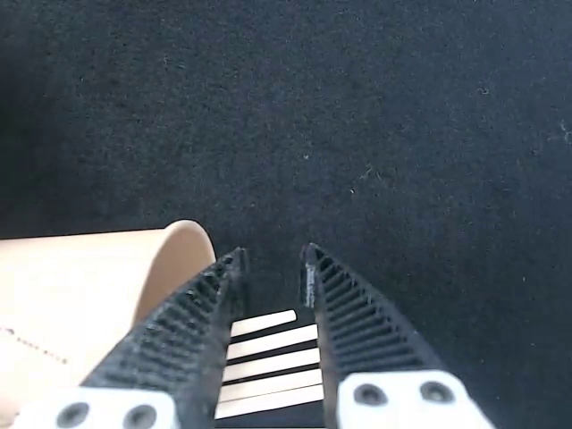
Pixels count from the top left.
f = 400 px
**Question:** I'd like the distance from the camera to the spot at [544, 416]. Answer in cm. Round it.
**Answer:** 17

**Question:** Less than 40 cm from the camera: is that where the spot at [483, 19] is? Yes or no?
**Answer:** Yes

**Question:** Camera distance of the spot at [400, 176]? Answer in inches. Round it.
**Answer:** 8

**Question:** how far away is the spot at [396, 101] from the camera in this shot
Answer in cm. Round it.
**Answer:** 21

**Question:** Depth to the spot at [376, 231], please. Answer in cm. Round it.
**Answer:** 19

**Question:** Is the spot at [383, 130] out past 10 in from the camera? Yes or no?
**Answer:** No

